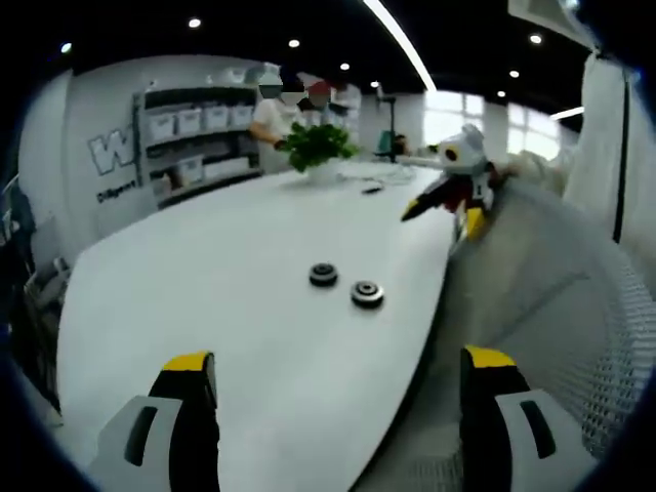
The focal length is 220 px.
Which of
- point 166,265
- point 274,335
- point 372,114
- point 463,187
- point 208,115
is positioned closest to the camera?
point 274,335

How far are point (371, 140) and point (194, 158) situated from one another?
4.05 m

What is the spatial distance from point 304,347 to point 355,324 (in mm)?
67

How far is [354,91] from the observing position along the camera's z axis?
3811mm

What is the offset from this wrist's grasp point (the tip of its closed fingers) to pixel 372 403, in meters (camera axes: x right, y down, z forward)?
(0.032, 0.078, 0.045)

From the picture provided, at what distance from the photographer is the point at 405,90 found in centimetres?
386.4

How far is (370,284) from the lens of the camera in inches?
11.41

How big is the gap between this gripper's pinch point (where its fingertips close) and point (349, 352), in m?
0.11

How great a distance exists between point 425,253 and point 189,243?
550 millimetres

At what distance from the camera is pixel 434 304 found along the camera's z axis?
0.891 ft

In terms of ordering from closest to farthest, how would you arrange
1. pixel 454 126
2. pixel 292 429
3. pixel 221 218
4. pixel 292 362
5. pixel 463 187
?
pixel 292 429
pixel 292 362
pixel 463 187
pixel 221 218
pixel 454 126

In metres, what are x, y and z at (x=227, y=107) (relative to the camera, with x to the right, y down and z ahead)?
(-1.154, -1.567, 1.771)

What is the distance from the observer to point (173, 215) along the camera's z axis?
719mm

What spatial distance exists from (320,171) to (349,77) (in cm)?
457.6

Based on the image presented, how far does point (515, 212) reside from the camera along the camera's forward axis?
0.25 metres

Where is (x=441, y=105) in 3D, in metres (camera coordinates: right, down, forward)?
(2.410, -3.288, 3.630)

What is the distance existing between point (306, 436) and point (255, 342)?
123mm

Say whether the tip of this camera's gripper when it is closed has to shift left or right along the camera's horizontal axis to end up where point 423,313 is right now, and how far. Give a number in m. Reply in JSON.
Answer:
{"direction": "right", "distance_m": 0.114}

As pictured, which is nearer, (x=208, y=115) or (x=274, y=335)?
(x=274, y=335)

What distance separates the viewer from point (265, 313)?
0.875 ft

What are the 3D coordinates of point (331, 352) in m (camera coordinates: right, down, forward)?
(-0.002, 0.107, 0.215)

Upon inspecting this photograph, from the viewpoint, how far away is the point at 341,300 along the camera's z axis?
28.9 centimetres

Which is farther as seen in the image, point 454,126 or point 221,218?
point 454,126

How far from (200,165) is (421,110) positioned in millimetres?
4602

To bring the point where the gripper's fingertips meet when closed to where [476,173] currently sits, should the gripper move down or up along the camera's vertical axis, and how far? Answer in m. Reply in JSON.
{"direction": "up", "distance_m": 0.183}

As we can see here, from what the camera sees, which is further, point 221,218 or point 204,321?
point 221,218

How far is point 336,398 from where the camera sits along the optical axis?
16.6 cm
